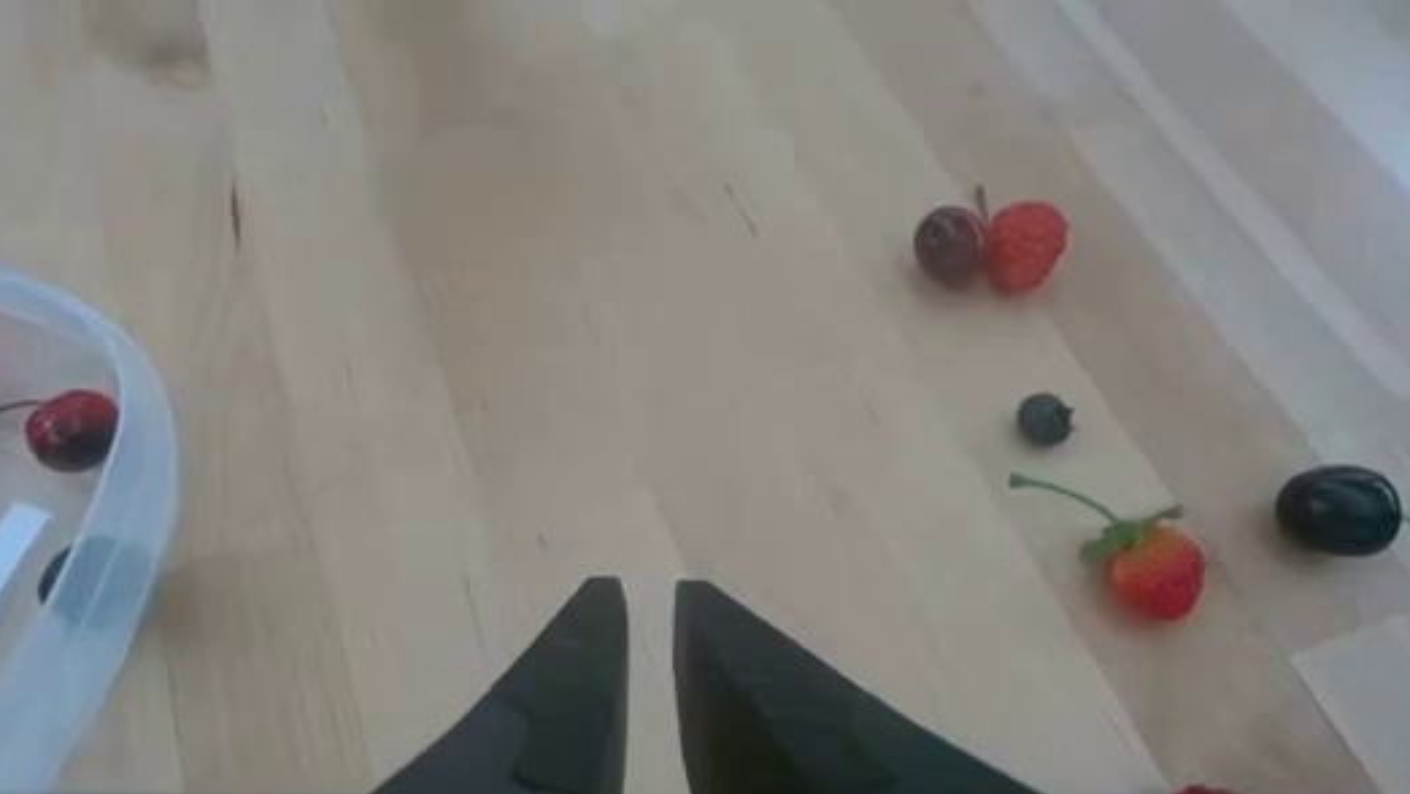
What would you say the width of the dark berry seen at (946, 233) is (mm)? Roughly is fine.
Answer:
21 millimetres
